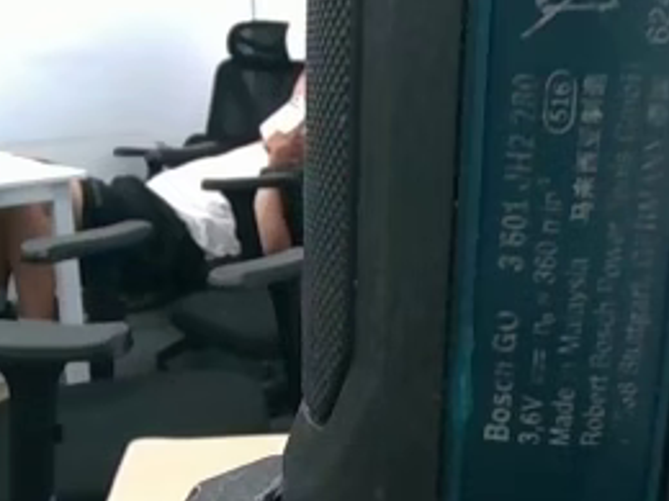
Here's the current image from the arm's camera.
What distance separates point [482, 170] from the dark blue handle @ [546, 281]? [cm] About 0.8cm
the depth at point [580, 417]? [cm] About 6.4cm
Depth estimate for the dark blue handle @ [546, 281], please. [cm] About 6.2cm
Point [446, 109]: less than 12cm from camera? Yep
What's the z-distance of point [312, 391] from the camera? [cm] About 7.1cm
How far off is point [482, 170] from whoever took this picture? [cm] About 6.2cm
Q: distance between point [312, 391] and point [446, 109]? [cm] About 2.2cm
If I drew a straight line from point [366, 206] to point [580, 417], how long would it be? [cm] About 1.9cm
